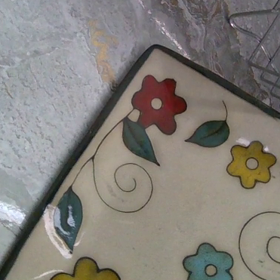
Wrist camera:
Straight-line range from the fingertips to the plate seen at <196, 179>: 0.130 metres.
